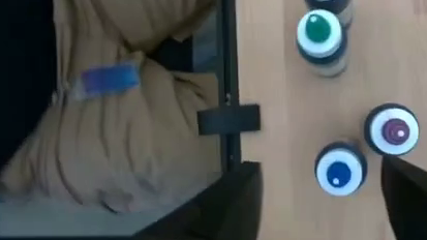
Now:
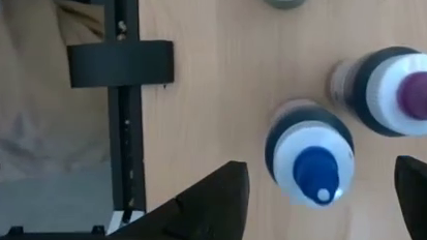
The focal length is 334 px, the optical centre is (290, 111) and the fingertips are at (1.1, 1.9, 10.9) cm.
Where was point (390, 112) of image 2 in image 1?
[378, 141]
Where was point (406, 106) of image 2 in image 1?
[386, 137]
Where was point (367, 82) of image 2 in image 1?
[369, 125]
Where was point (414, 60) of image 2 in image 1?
[388, 112]
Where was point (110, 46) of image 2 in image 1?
[221, 109]
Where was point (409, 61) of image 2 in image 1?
[386, 113]
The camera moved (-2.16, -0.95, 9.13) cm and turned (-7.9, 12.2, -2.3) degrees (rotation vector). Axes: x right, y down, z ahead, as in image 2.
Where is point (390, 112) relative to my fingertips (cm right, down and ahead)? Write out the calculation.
Match in image 1: (378, 141)
Lens distortion: small
Corrected for the turn = (378, 141) rotated by (7.9, -12.2, 2.3) degrees = (304, 96)
Disparity in x = 304 − 390 = -86 px
Pixels from centre = 304 − 290 = 14 px
Depth = (focal length × move right − pixels from centre × move ahead) / disparity = (334 × (-2.16) − 14 × 9.13) / (-86) = (-721.44 − 127.82) / (-86) = -849.26 / (-86) = 9.9 cm
Right of the camera = (x − centre x) × depth / focal length = (390 − 290) × 9.9 / 334 = 3.0 cm
Down from the camera = (y − centre y) × depth / focal length = (112 − 111) × 9.9 / 334 = 0.0 cm
From the fingertips = (right, down, depth) − fingertips = (3.0, 0.0, 9.9) − (1.1, 1.9, 10.9) = (1.9, -1.9, -1.0) cm
Is that point where the fingertips would close? no
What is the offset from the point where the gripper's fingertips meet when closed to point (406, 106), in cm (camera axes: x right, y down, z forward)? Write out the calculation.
Match in image 1: (386, 137)
Lens distortion: small
Corrected for the turn = (386, 137) rotated by (7.9, -12.2, 2.3) degrees = (312, 93)
Disparity in x = 312 − 406 = -94 px
Pixels from centre = 312 − 290 = 22 px
Depth = (focal length × move right − pixels from centre × move ahead) / disparity = (334 × (-2.16) − 22 × 9.13) / (-94) = (-721.44 − 200.86) / (-94) = -922.3 / (-94) = 9.8 cm
Right of the camera = (x − centre x) × depth / focal length = (406 − 290) × 9.8 / 334 = 3.4 cm
Down from the camera = (y − centre y) × depth / focal length = (106 − 111) × 9.8 / 334 = -0.1 cm
From the fingertips = (right, down, depth) − fingertips = (3.4, -0.1, 9.8) − (1.1, 1.9, 10.9) = (2.3, -2.0, -1.1) cm
Is that point where the fingertips would close? no
